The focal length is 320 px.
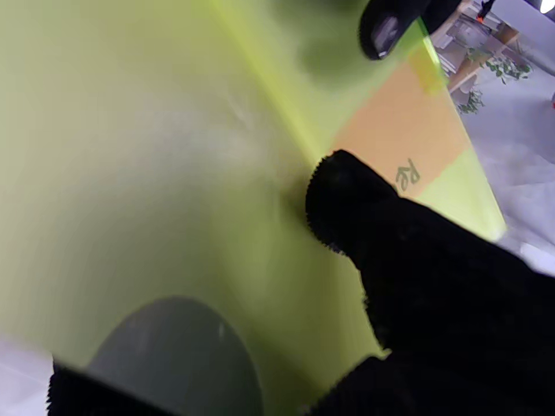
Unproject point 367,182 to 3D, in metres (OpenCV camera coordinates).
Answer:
(0.024, -0.007, 0.086)

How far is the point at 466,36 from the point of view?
101.4 cm

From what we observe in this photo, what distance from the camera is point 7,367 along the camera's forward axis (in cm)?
40.7

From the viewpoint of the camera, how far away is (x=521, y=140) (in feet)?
3.102

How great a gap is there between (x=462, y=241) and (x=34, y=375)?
0.575 meters

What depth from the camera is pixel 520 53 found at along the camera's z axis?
107.2 cm

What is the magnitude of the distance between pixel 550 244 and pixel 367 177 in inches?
38.64

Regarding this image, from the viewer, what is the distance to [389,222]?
70mm

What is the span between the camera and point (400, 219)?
0.069 metres

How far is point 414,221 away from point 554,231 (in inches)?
40.26

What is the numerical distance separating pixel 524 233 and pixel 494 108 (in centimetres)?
40.6

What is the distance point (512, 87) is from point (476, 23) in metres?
0.242

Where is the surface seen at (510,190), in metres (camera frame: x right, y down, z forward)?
(0.592, -0.043, 0.841)

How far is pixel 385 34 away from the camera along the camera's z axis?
14.2 centimetres

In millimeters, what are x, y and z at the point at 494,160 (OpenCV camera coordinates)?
(573, -126, 874)

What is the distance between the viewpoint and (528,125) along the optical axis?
98.5cm

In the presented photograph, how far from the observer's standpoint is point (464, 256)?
0.197ft

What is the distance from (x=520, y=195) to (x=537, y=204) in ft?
0.174
